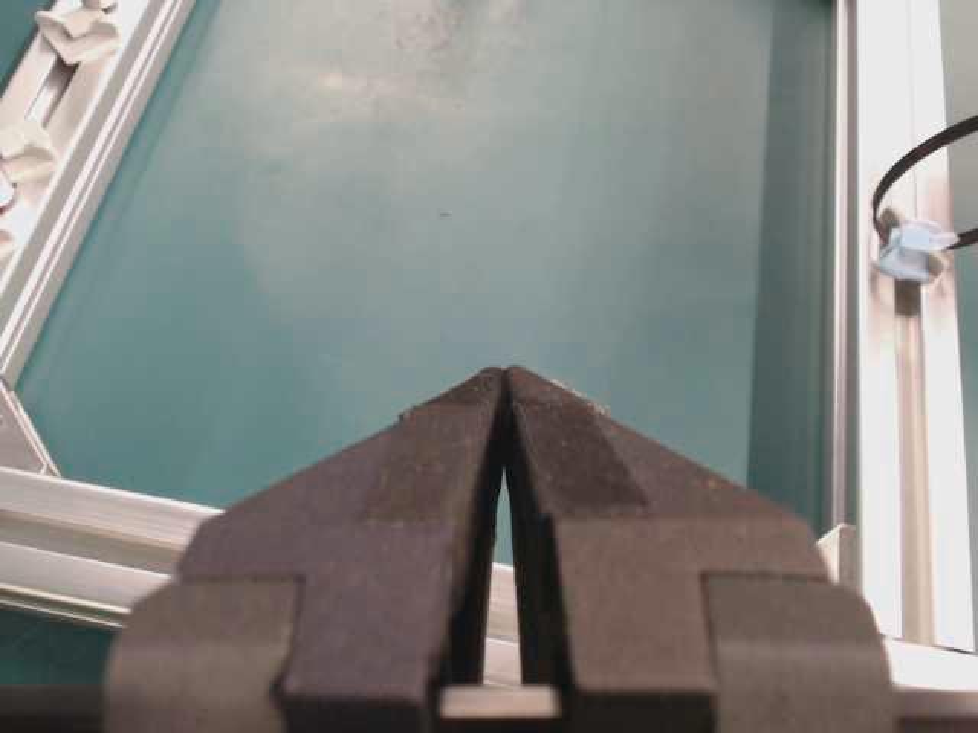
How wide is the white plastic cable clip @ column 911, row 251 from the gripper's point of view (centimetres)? ~1.8 centimetres.
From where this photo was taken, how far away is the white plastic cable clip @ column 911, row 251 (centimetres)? ~28.6 centimetres.
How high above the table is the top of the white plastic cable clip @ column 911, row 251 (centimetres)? ~3.7 centimetres.
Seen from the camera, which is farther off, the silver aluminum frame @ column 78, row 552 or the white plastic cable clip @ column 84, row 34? The white plastic cable clip.
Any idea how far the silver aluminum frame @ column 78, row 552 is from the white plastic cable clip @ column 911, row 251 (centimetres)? ~24.7 centimetres.
